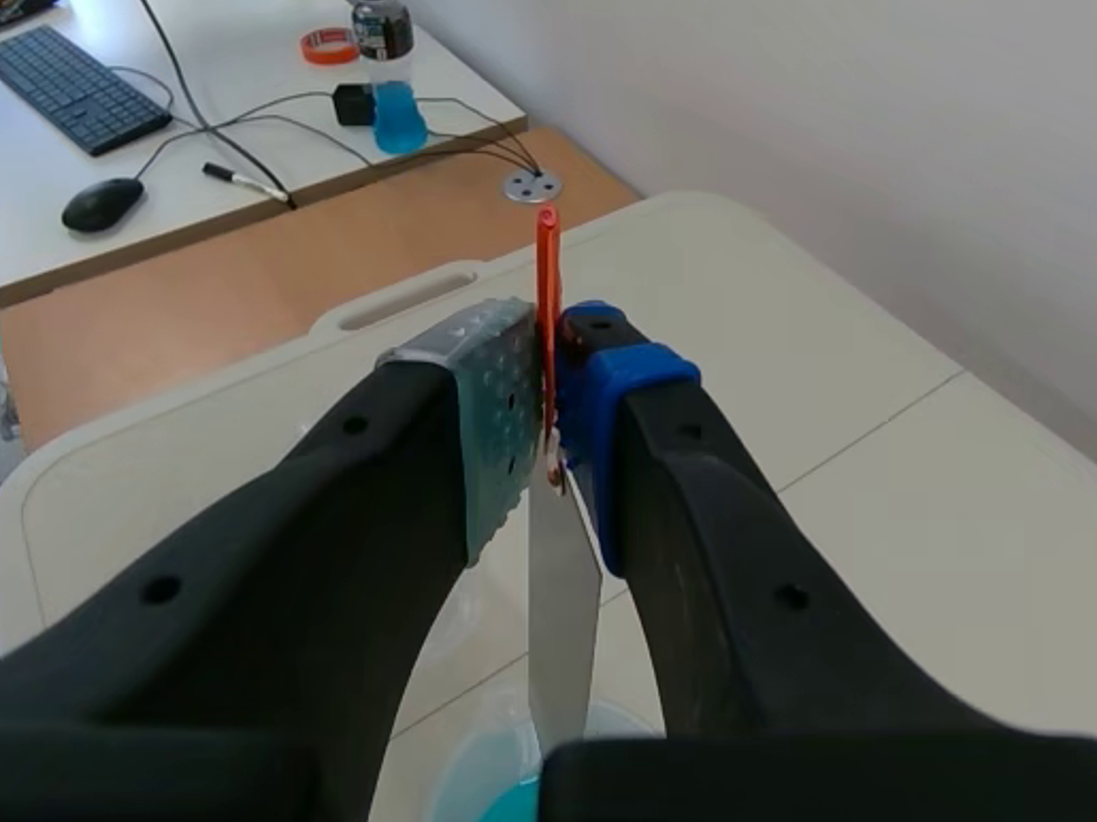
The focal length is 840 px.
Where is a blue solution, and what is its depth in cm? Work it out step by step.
Location: (399, 126)
Opposite edges: (400, 81), (400, 154)
Size in pixels = 154 - 81 = 73 px
Real size ≈ 9.3 cm
Distance = focal length × real size / size in pixels = 840 × 9.3 / 73 = 107.0 cm
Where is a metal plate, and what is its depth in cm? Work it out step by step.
Location: (522, 186)
Opposite edges: (503, 184), (560, 189)
Size in pixels = √((560 - 503)² + (189 - 184)²) = 57 px
Real size ≈ 7.4 cm
Distance = focal length × real size / size in pixels = 840 × 7.4 / 57 = 109.1 cm
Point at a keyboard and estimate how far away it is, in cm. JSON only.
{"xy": [45, 69], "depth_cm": 121.1}
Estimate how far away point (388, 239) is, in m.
0.982
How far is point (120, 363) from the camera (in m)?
0.830
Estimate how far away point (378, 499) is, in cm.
8.5
